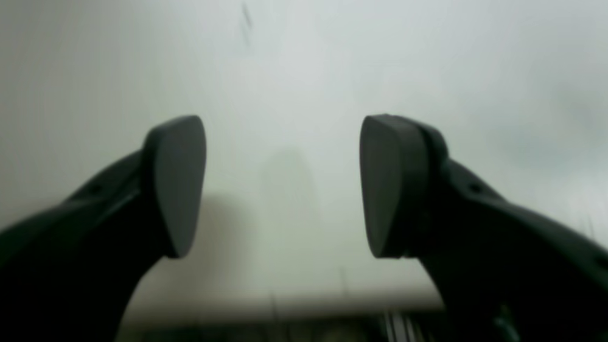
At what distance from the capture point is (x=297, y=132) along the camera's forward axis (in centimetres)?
18.7

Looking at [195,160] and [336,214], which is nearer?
[195,160]

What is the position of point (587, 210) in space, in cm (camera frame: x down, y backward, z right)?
(1.9, -16.3, 13.5)

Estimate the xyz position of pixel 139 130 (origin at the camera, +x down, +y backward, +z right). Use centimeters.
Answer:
(-2.5, -19.7, -10.1)

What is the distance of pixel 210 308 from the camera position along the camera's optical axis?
0.165 metres

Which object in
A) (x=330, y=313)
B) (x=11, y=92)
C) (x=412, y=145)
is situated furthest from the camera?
(x=11, y=92)

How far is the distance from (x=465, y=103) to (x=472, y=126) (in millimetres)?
15

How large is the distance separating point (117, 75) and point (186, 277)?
139 mm

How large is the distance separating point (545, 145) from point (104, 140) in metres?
0.248

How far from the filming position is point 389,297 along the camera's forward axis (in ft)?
0.518

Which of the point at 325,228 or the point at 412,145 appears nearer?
the point at 412,145

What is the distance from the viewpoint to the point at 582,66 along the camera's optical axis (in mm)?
182

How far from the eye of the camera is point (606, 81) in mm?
178

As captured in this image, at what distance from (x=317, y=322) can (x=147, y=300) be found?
3.42 inches

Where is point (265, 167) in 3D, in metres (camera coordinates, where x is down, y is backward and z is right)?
(-0.002, -0.183, -0.021)

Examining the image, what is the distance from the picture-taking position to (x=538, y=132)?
0.579 feet

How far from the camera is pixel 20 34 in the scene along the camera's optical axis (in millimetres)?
228

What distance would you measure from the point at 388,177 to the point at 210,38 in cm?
17.7

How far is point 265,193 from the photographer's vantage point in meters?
0.179

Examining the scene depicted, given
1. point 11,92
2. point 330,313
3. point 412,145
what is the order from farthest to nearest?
point 11,92, point 330,313, point 412,145

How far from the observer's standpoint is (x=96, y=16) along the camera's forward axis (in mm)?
229

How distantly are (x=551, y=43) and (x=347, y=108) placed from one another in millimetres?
121

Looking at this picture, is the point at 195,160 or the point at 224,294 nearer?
the point at 195,160
